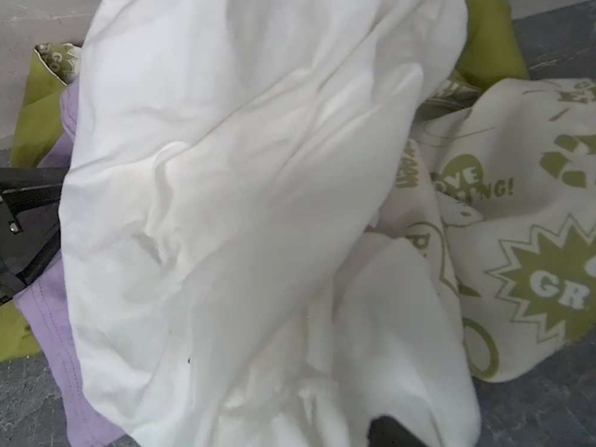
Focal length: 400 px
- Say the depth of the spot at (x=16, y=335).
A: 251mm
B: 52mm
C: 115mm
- A
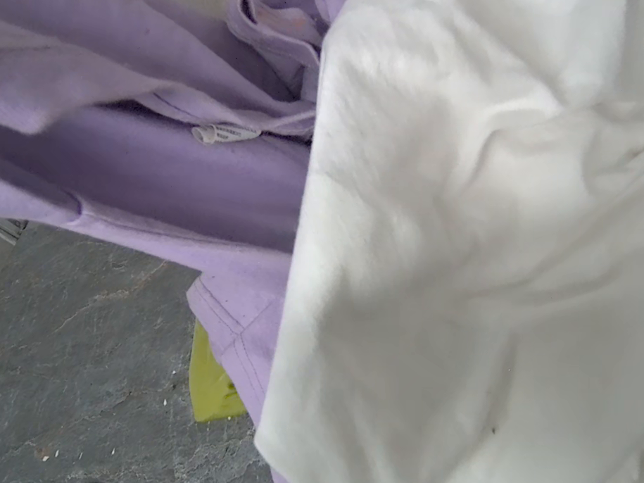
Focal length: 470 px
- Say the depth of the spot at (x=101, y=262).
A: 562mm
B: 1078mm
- A
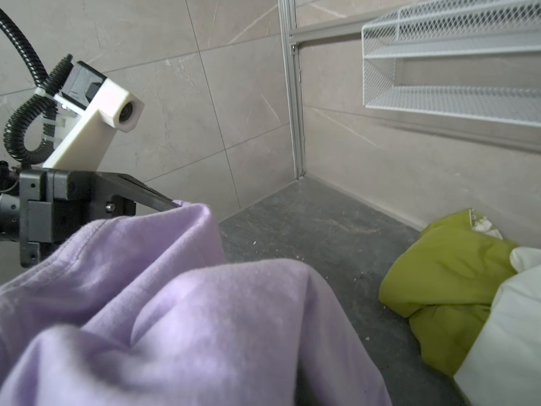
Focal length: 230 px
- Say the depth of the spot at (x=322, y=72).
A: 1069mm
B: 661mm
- B
